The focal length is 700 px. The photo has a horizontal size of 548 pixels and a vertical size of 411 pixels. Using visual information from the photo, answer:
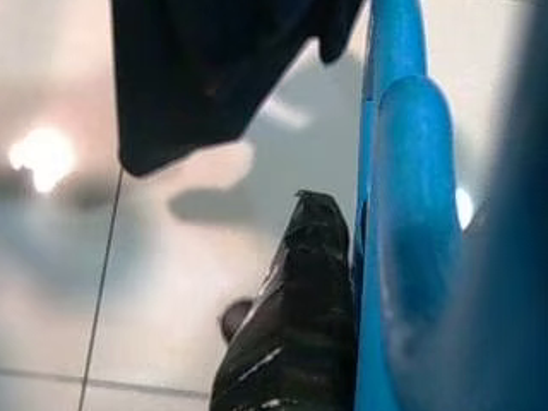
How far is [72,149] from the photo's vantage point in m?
0.786

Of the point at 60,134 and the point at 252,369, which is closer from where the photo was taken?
the point at 252,369

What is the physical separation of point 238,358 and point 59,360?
0.715 metres

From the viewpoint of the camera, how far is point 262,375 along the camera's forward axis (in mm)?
74

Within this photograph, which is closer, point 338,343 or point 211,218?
point 338,343

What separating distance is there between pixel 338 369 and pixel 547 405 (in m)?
0.022

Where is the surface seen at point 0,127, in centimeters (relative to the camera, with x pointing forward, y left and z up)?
(78.2, 31.1, 8.9)

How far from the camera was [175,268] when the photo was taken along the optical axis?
776 millimetres

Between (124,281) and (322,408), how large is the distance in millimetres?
711

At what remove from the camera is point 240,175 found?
2.621 feet

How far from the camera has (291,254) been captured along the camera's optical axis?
9.4 cm

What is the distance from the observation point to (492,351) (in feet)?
0.264

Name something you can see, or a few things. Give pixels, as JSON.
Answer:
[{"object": "hanger", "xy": [391, 76]}]

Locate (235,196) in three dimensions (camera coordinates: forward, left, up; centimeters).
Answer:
(79.5, 4.5, 1.2)

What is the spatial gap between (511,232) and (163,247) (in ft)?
2.328

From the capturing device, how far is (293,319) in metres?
0.077

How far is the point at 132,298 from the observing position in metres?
0.766
